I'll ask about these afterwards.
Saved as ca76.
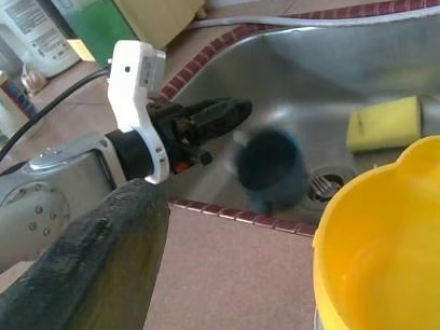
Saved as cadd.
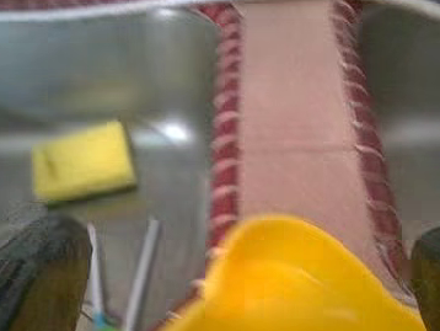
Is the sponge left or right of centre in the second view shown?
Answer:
Left.
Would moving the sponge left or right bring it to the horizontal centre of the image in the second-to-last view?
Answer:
Left.
